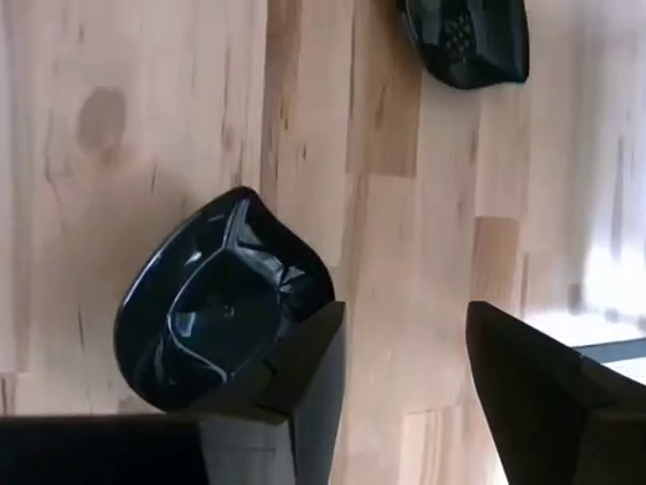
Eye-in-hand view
Prompt: Estimate the distance between the camera and the point at (x=456, y=391). Give it in inches.
Response: 10.4 in

Prompt: Which is nearer to the camera, would you say: the point at (x=469, y=146) or the point at (x=608, y=78)?
Response: the point at (x=469, y=146)

Prompt: I need to know if the point at (x=30, y=400) is closer than 4 in to the camera. (Y/N)
Response: N

Prompt: How far away does the point at (x=311, y=391) sit from the point where this was shot? Give it in inches.
Response: 2.7 in

Prompt: From this vantage point, how far off is the point at (x=307, y=107)? Give it in inches.
Response: 8.6 in

Prompt: Guess how far the point at (x=591, y=249) is from the lens. Give it in inches.
Response: 11.8 in

Prompt: How distant is the point at (x=311, y=391) from the point at (x=591, y=249)? Give it in inches.
Response: 12.0 in

